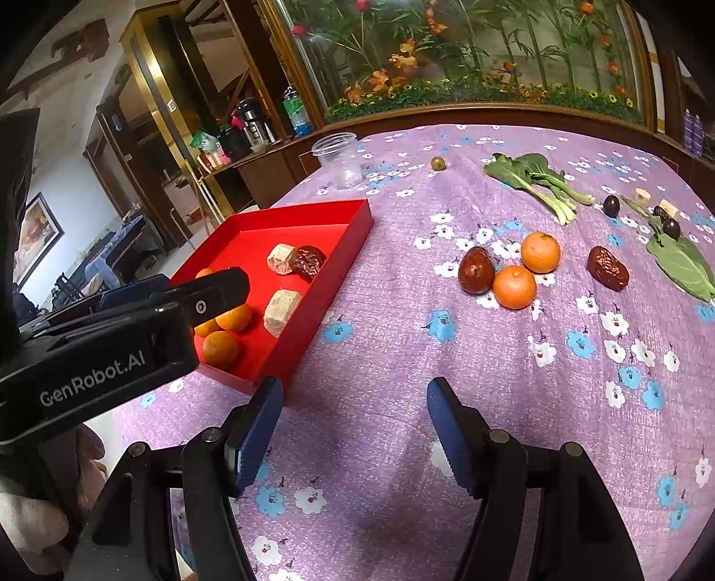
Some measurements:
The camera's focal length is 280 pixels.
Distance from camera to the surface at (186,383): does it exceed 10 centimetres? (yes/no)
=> Yes.
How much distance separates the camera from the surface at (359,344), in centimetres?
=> Approximately 20.6 centimetres.
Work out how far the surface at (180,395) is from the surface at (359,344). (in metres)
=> Approximately 0.184 metres.
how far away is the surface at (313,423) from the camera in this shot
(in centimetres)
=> Approximately 17.0 centimetres.
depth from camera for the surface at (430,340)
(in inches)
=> Approximately 7.4 inches.
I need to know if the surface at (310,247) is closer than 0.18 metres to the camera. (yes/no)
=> No.
